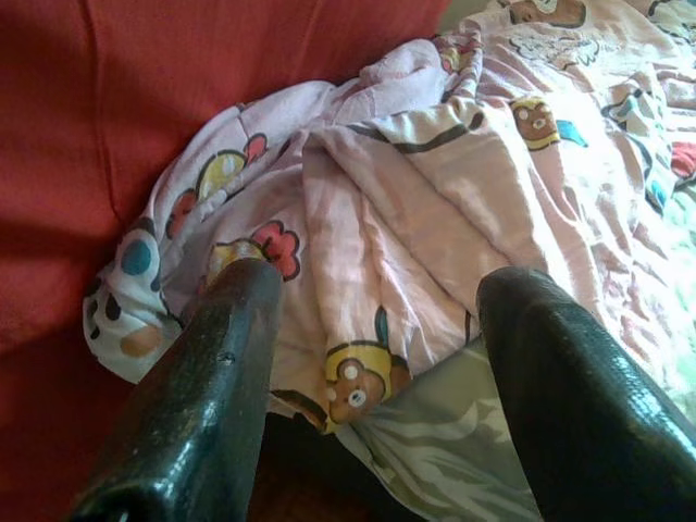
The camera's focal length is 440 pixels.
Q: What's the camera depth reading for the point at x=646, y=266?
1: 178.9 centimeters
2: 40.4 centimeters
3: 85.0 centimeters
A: 2
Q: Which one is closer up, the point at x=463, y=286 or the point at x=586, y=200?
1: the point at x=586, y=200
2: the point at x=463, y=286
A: 2
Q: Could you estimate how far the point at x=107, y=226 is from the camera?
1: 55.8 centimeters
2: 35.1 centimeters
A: 2
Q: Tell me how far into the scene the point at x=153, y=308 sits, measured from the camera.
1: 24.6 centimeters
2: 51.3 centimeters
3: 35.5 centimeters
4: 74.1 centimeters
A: 3
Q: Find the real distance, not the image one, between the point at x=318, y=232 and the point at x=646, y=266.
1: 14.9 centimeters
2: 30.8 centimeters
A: 2
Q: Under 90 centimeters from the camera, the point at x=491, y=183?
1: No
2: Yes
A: 2
